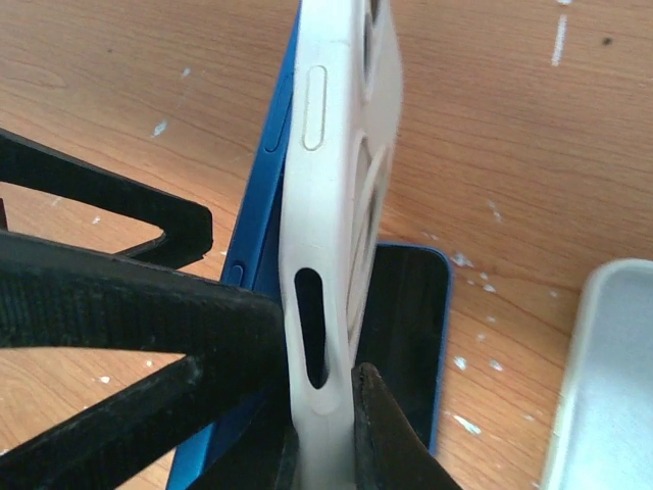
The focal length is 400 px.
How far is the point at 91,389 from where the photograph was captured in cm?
23.1

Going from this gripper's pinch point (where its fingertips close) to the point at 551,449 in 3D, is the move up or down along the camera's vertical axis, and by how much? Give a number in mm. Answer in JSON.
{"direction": "down", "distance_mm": 46}

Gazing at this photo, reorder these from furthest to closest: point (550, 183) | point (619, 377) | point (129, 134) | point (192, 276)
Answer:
point (129, 134) → point (550, 183) → point (619, 377) → point (192, 276)

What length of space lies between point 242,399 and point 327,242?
0.032 meters

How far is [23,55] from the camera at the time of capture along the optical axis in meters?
0.304

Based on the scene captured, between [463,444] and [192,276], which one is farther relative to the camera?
[463,444]

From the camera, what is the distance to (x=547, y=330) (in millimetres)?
158

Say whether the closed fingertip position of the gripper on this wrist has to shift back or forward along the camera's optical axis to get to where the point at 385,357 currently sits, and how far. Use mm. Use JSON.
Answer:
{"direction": "forward", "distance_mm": 77}

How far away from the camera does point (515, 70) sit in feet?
0.584

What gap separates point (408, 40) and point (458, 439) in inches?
7.29

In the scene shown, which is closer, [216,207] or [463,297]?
[463,297]

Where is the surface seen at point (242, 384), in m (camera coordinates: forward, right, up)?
(0.070, -0.015, -0.025)

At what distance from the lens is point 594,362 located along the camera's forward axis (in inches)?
5.83

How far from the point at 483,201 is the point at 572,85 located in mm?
62

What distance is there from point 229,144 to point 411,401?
0.163 metres

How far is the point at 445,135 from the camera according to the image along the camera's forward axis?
184mm

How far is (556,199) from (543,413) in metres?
0.086

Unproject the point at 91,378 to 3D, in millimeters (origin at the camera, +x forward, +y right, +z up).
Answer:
(232, -138, -79)

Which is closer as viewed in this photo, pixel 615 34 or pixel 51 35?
pixel 615 34

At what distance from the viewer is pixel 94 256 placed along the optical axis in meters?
0.053

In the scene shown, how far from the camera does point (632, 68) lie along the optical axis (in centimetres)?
16.2

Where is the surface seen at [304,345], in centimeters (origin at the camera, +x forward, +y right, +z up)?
(7.0, -0.4, -1.8)

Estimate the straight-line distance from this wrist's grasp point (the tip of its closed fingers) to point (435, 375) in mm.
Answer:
85

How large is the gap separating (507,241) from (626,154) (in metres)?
0.057

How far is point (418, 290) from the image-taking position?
0.172m

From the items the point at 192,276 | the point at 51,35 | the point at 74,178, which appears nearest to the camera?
the point at 192,276

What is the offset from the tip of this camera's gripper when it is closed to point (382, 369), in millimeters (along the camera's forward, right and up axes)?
(77, 23, -22)
